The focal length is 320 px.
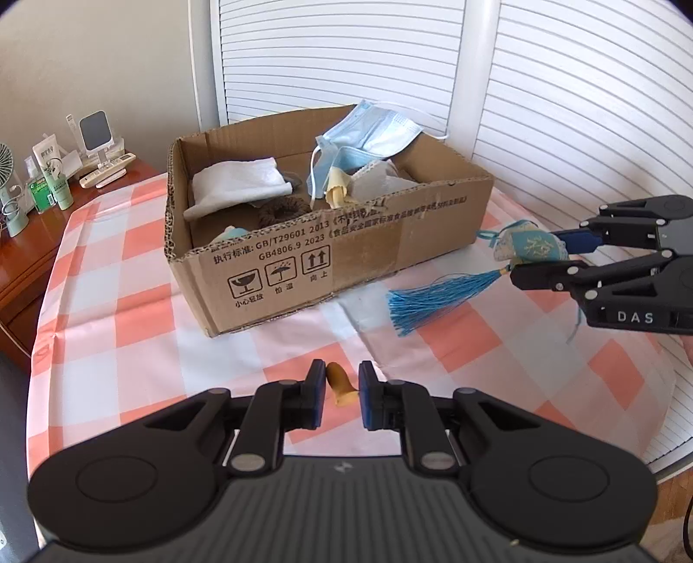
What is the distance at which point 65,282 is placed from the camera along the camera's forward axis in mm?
246

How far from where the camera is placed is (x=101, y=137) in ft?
1.558

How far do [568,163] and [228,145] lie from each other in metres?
0.456

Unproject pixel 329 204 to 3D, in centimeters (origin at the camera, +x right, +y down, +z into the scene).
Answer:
(-1.2, -8.4, 30.5)

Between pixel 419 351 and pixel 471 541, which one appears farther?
pixel 419 351

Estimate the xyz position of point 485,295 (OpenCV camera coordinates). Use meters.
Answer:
(0.121, 0.003, 0.253)

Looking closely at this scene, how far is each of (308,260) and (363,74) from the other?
1.645 ft

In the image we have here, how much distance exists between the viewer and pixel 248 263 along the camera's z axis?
0.612 ft

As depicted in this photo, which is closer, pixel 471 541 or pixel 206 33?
pixel 471 541

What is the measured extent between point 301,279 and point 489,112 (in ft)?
1.276

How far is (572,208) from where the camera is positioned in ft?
1.231

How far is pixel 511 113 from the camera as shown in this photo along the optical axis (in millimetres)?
362

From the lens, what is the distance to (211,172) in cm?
30.8

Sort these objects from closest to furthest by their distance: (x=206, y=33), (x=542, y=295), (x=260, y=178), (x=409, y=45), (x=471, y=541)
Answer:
(x=471, y=541)
(x=542, y=295)
(x=260, y=178)
(x=409, y=45)
(x=206, y=33)

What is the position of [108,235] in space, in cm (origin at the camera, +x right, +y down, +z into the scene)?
(-27.1, -6.5, 30.2)

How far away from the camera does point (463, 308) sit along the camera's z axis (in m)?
0.245

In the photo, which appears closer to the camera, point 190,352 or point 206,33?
point 190,352

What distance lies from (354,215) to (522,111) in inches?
13.81

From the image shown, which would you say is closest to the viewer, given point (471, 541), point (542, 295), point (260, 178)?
point (471, 541)

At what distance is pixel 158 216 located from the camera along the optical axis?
32.7cm

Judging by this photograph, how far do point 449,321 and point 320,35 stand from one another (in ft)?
2.043

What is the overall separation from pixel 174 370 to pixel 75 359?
100 millimetres

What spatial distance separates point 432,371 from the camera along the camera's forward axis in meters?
0.207
